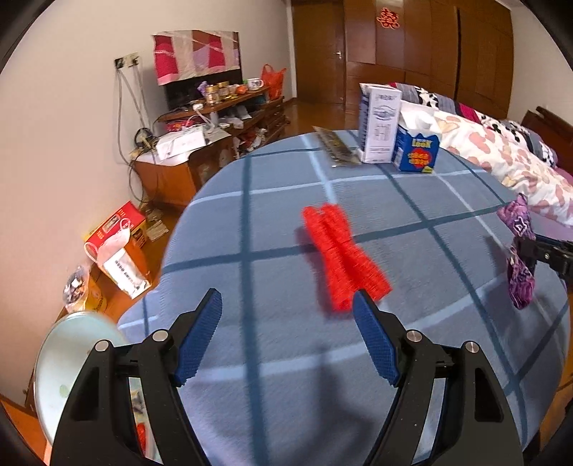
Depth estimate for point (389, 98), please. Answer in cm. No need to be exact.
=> About 25 centimetres.
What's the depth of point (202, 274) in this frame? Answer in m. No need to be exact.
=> Close to 0.19 metres.
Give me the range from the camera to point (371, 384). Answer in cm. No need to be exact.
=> Close to 12 centimetres.
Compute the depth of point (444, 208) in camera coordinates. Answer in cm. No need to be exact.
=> About 25 centimetres from the camera.
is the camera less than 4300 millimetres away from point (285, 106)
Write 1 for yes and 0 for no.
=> 1
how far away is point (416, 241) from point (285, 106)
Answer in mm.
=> The distance is about 3664 millimetres.
